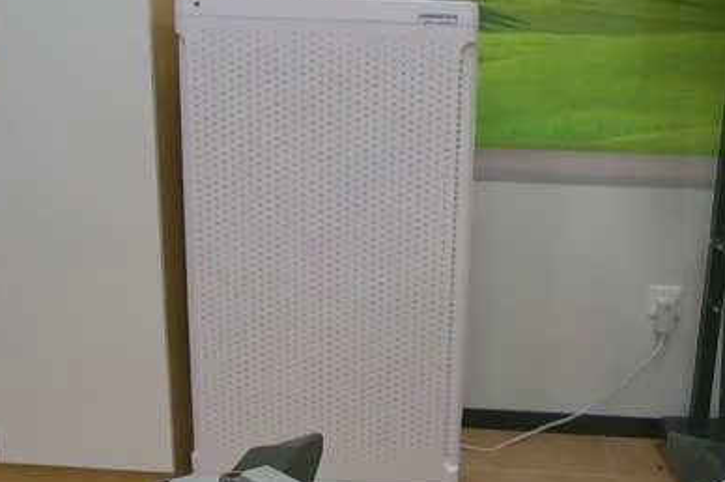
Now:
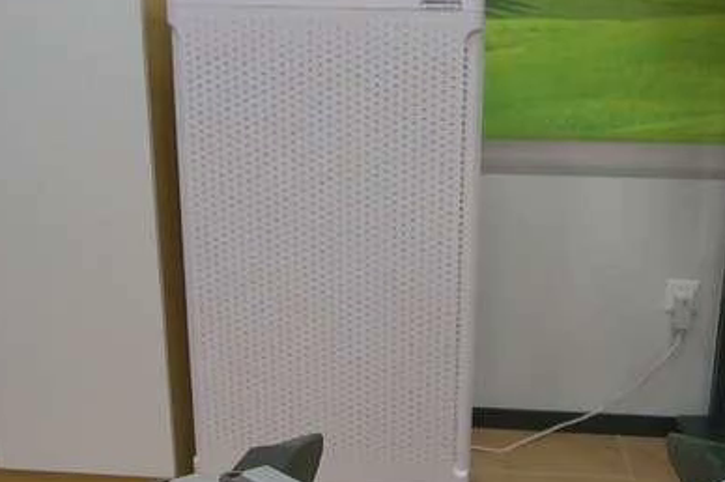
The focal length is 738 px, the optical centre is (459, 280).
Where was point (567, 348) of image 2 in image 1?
[553, 351]
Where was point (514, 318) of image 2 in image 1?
[503, 321]
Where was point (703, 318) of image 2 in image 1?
[685, 322]
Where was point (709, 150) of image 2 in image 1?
[691, 161]
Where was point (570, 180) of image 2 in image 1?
[558, 188]
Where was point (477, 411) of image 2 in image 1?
[468, 412]
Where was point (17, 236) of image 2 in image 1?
[24, 235]
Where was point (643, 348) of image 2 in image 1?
[627, 351]
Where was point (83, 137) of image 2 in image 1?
[90, 140]
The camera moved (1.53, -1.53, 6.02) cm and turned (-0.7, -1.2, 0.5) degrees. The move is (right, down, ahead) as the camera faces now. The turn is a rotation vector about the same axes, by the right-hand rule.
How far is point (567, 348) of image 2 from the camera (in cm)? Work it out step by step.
Same point in image 1: (553, 351)
Lens distortion: small
With the camera's turn undone = (553, 351) rotated by (0.7, 1.2, -0.5) degrees = (569, 341)
Shift in y = 341 - 348 = -7 px, too small to triangulate
Depth by eye ≈ 192.2 cm
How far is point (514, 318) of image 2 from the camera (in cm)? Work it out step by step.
Same point in image 1: (503, 321)
Lens distortion: small
With the camera's turn undone = (503, 321) rotated by (0.7, 1.2, -0.5) degrees = (519, 312)
Shift in y = 312 - 318 = -6 px, too small to triangulate
Depth by eye ≈ 191.1 cm
